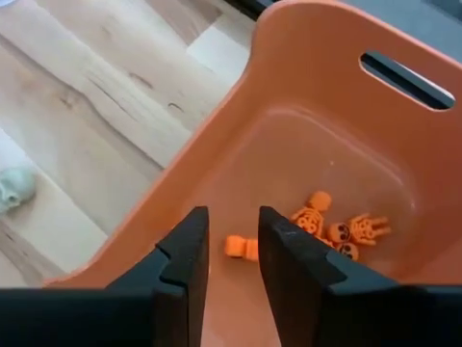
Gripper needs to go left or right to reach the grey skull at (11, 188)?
left

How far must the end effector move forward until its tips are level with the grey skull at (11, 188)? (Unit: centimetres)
8.2

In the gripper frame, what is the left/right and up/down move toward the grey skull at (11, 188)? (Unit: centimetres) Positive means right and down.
-13.5, 2.3

